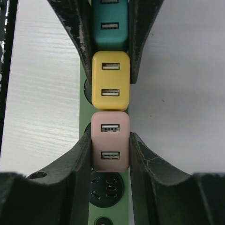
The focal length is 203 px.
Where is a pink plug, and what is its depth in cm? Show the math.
Location: (111, 152)
Edge pixels: (110, 111), (110, 172)
Span in the image = 172 − 111 = 61 px
Real span ≈ 4.0 cm
Distance from the camera = focal length × real span / span in the image = 203 × 4.0 / 61 = 13.3 cm
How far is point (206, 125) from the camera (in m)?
0.211
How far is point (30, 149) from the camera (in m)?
0.227
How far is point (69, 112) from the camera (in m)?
0.222
